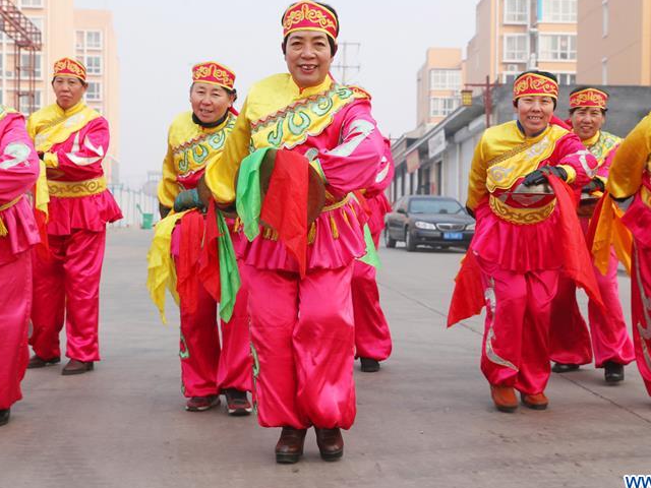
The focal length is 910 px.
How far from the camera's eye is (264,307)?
431cm

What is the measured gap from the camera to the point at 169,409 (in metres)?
5.56

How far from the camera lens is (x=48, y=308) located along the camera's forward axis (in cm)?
688

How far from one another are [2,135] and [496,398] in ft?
10.7

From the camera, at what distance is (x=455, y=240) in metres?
23.5

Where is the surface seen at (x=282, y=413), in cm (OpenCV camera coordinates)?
(-20, 79, 426)

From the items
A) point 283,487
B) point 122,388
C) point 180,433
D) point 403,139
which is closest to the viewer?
point 283,487

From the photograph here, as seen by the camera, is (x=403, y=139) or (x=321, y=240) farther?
(x=403, y=139)

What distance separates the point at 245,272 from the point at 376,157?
0.90m

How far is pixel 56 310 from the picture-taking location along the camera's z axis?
272 inches

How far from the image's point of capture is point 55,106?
7089mm

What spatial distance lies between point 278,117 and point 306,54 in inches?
12.9

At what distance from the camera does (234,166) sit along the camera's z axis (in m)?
4.49

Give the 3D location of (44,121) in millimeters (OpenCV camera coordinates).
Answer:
(-2173, -947, 6993)

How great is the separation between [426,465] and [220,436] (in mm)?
1201

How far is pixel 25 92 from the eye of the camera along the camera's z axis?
73.0m

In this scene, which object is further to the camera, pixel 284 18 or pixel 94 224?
pixel 94 224

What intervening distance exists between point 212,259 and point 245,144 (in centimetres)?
73

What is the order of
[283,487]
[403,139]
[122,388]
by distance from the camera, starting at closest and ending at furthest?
[283,487] < [122,388] < [403,139]

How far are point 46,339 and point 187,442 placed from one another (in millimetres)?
2641

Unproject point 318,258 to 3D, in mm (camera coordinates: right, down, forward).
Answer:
(-31, 69, 4224)

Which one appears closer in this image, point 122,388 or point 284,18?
point 284,18

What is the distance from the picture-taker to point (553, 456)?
174 inches
